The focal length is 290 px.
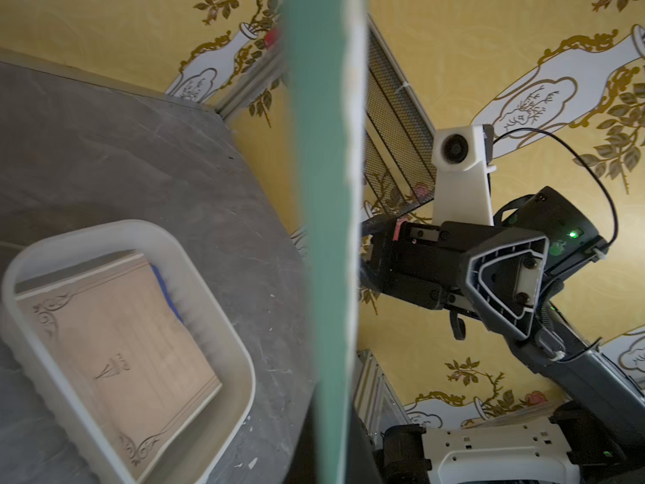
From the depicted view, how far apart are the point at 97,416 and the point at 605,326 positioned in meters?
0.895

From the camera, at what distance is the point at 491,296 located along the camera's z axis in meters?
0.178

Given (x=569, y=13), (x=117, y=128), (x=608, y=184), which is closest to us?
(x=117, y=128)

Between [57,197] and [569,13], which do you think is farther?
[569,13]

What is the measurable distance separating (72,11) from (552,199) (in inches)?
23.71

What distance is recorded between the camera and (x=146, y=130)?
0.490 metres

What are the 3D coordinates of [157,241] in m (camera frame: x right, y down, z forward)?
(-0.203, -0.001, 0.353)

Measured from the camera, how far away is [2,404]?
0.758ft

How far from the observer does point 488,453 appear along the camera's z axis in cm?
40.7

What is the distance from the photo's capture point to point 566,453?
0.370 meters

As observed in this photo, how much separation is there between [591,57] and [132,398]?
0.885 meters

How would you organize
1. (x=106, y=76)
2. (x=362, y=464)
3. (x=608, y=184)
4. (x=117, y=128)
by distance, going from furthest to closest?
(x=608, y=184)
(x=106, y=76)
(x=117, y=128)
(x=362, y=464)

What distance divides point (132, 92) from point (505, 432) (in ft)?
2.606

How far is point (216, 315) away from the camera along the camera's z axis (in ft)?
1.199

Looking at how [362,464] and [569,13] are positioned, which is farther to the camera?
[569,13]

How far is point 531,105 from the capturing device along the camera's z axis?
0.577 metres

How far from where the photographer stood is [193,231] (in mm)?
474

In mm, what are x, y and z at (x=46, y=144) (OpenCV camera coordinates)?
(-330, -109, 343)

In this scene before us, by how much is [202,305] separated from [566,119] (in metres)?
0.743

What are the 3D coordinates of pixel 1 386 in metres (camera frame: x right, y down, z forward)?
(-0.256, 0.107, 0.235)

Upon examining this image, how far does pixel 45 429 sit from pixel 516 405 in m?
0.886

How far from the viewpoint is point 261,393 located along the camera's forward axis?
0.441 metres

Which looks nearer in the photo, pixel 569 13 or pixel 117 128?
pixel 117 128
